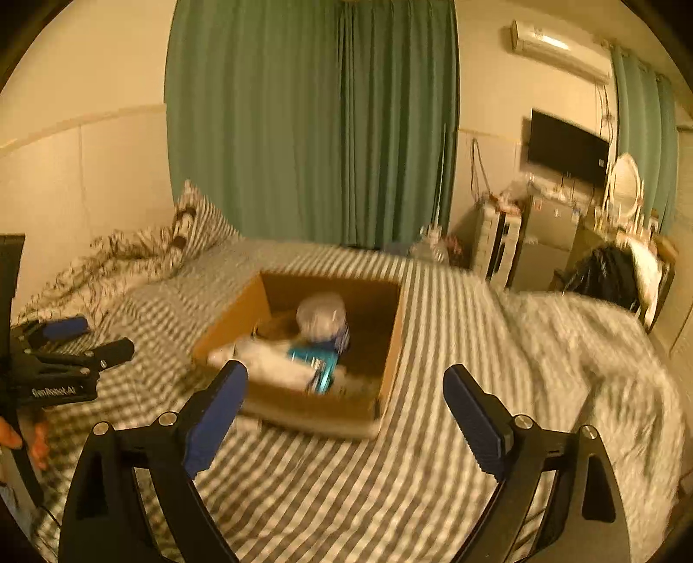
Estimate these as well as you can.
3D distance between the teal packet at (x=314, y=360) and the spot at (x=260, y=283) = 152 mm
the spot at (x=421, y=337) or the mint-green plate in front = No mint-green plate in view
